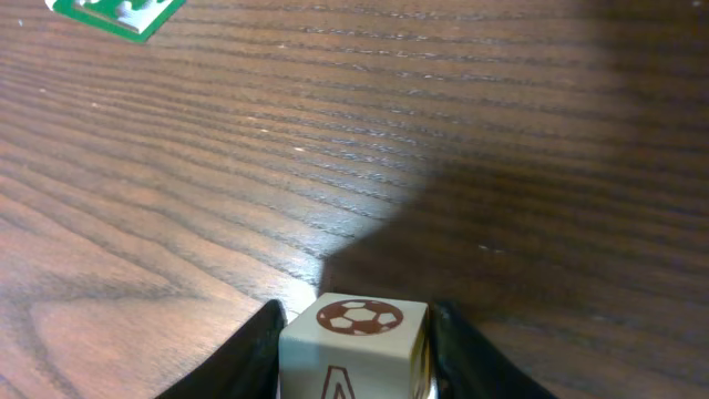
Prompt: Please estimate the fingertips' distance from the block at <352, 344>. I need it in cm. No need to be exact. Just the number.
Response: 2

